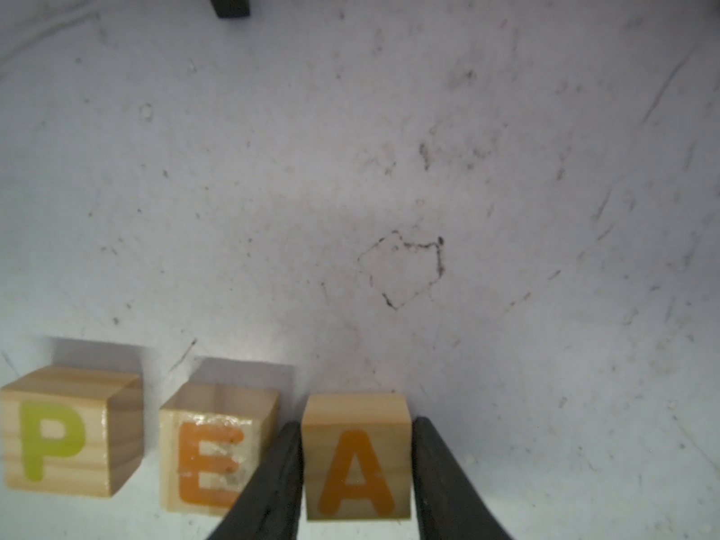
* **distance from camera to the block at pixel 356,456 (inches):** 3.3
